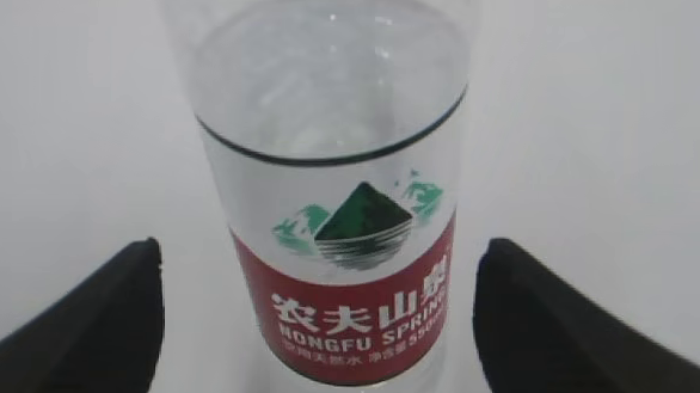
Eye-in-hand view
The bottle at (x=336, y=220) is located 1 cm from the end effector's fingertips.
